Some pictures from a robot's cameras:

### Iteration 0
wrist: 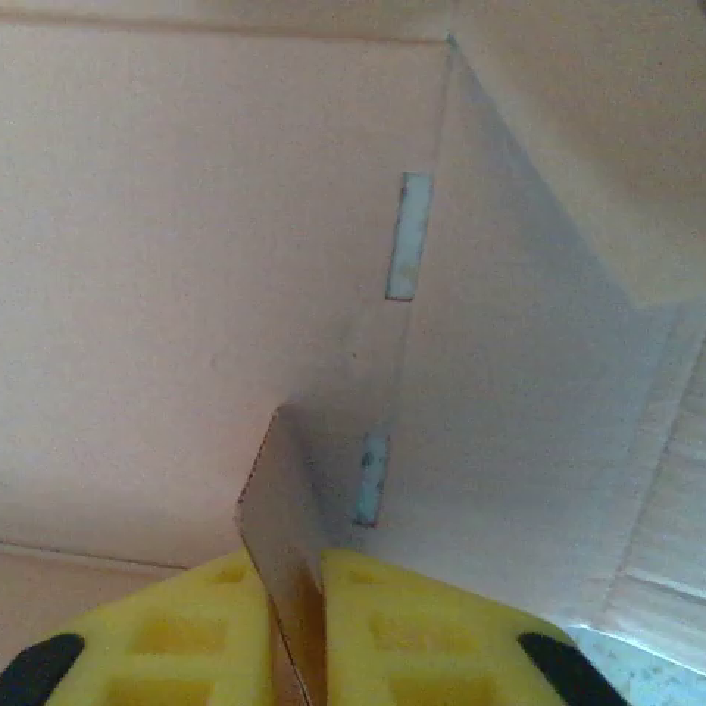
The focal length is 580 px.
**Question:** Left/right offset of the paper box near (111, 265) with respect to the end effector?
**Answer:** Left by 0.032 m.


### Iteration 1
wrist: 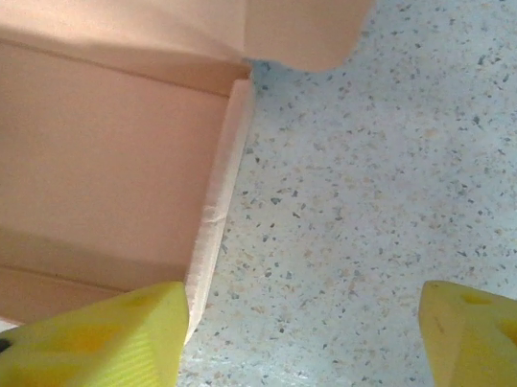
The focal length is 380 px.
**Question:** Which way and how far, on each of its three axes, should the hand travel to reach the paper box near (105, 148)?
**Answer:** Left by 0.091 m, up by 0.000 m and forward by 0.090 m.


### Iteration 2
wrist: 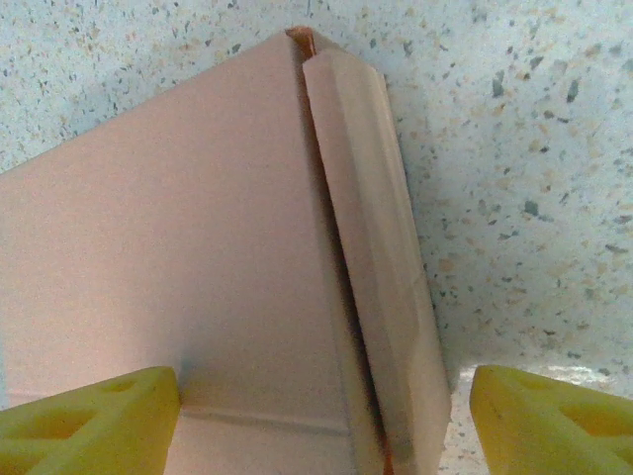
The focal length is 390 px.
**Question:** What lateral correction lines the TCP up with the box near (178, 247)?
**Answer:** Left by 0.033 m.


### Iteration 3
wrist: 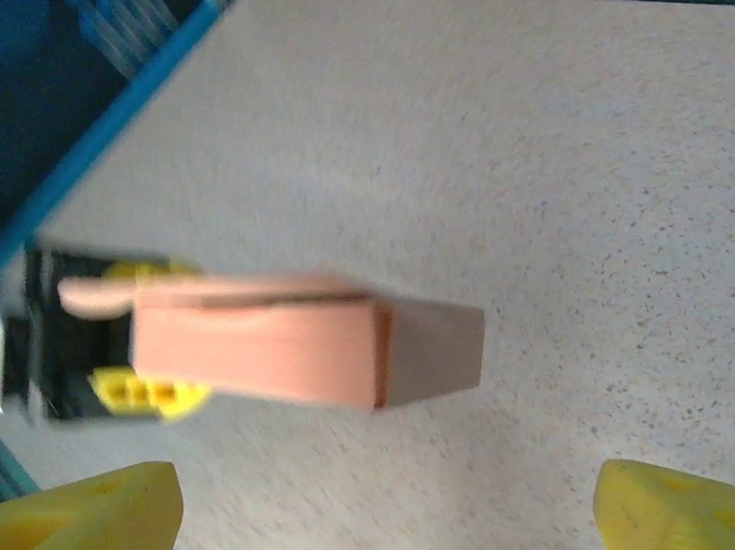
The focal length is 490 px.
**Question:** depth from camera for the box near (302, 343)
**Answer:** Approx. 0.191 m.


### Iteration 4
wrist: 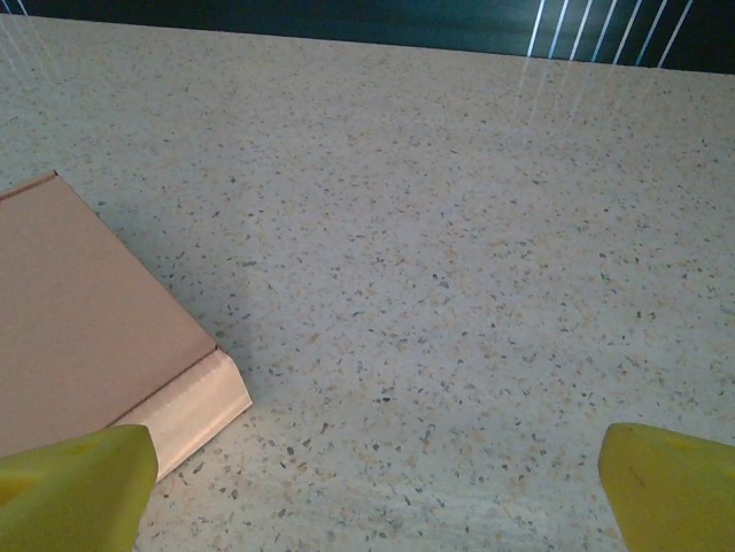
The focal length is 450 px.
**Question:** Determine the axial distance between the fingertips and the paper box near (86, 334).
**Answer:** Approx. 0.065 m.

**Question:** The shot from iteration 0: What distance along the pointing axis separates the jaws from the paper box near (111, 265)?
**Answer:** Approx. 0.027 m.

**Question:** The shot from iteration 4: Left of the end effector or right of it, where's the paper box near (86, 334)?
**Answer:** Left.

